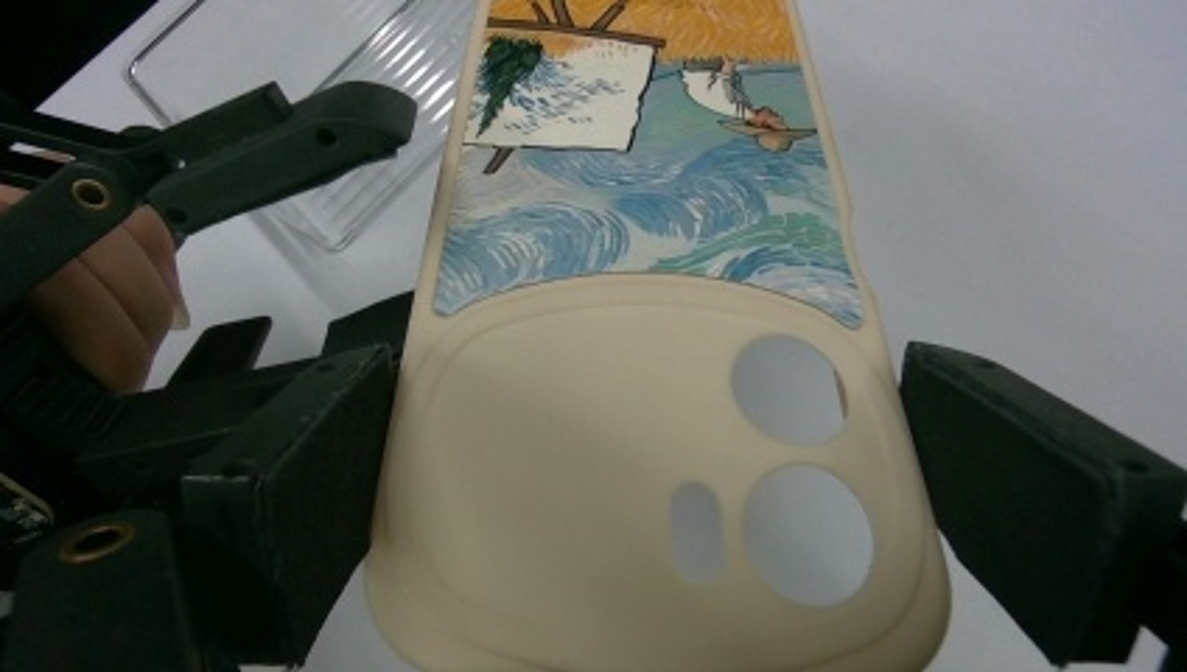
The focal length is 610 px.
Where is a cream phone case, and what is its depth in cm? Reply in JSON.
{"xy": [653, 513], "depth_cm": 7.7}
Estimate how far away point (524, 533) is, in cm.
7.7
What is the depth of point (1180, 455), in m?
0.204
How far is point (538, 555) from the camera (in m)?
0.076
